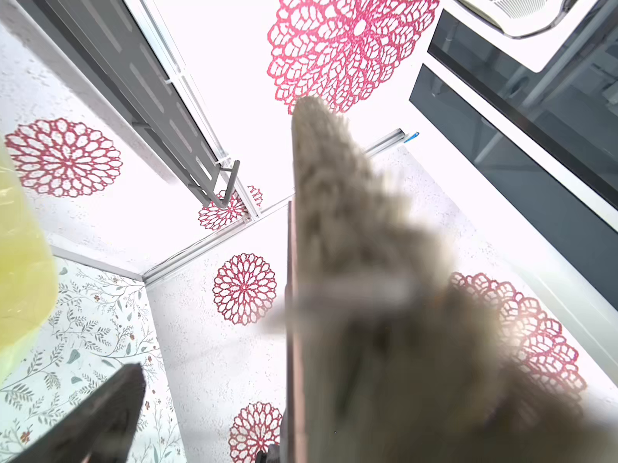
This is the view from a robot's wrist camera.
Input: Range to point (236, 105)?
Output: 0.49 m.
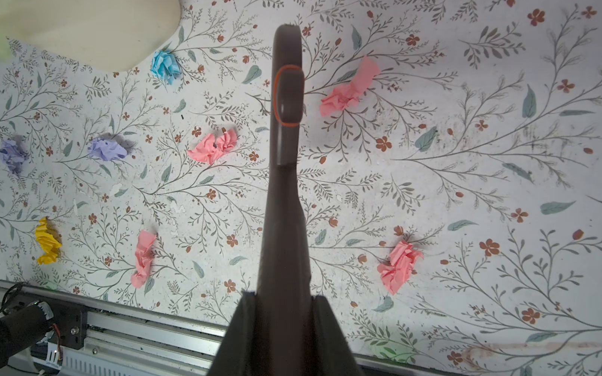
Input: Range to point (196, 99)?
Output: 0.38 m.
